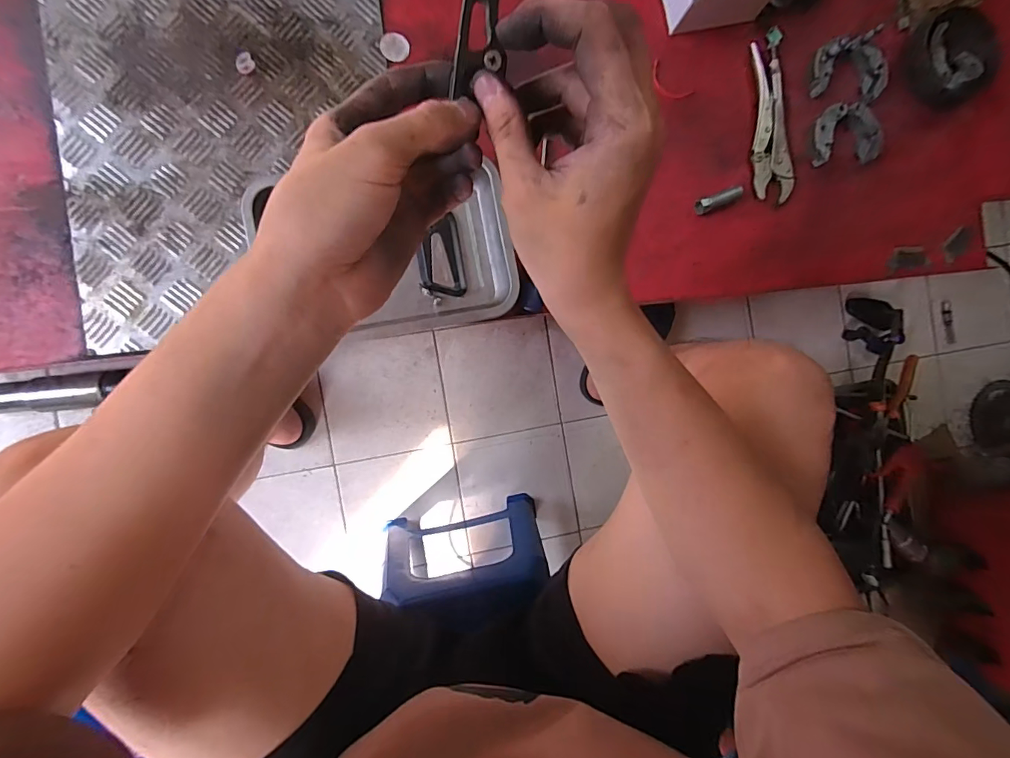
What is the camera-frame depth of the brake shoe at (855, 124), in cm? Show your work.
Edge pixels: (810, 137), (883, 137)
Real size across the view ≈ 10.9 cm
Size in the image = 883 − 810 = 73 px
Focal length ≈ 450 px
Depth = focal length × real size / size in the image = 450 × 10.9 / 73 = 67.2 cm
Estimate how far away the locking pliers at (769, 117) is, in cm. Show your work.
Edge pixels: (767, 32), (782, 205)
Real size across the view ≈ 25.5 cm
Size in the image = √((782 − 767)² + (205 − 32)²) = 174 px
Depth = focal length × real size / size in the image = 450 × 25.5 / 174 = 65.9 cm
